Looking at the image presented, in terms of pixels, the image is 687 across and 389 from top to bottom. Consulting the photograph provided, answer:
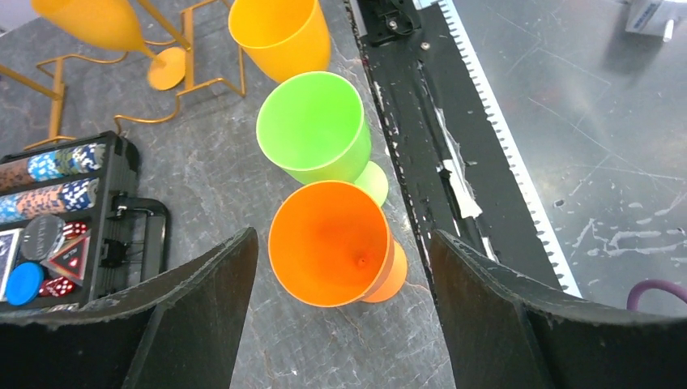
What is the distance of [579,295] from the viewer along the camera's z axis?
0.33 m

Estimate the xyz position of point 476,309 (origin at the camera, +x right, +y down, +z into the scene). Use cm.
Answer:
(3.5, 3.1, 9.5)

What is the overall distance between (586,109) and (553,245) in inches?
6.11

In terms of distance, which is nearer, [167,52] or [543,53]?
[543,53]

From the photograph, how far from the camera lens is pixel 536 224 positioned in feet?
1.16

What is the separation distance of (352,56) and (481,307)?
441mm

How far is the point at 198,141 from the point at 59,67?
1.097 ft

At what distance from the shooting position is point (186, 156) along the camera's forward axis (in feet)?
1.61

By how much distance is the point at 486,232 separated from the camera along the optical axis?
1.186 feet

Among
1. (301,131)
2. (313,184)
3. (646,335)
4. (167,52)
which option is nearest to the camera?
(646,335)

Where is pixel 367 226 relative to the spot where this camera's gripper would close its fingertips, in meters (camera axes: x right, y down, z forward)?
(0.017, 0.007, 0.142)

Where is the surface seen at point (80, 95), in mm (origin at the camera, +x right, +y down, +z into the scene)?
(-455, -170, 587)

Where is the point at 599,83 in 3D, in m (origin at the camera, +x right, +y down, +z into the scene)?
(0.274, -0.122, 0.378)

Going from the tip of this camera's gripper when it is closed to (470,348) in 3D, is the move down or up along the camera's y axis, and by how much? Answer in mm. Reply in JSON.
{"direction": "down", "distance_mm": 26}

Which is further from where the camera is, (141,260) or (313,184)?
(141,260)

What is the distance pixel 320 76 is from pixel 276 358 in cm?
29.4

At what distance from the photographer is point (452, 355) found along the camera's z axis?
0.12 meters

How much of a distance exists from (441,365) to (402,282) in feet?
0.28

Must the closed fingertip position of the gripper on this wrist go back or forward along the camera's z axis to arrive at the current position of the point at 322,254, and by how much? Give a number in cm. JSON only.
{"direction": "forward", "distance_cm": 14.7}

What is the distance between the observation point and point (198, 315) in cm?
8.9

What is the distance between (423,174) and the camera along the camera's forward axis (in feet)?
1.31

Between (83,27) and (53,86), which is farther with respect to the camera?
(53,86)

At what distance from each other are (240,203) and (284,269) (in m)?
0.23

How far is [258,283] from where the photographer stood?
40.8 cm

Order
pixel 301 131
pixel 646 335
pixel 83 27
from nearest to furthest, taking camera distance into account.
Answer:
pixel 646 335
pixel 301 131
pixel 83 27

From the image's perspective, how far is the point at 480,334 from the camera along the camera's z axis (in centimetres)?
9.4

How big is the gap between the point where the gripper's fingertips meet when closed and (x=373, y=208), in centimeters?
9.6
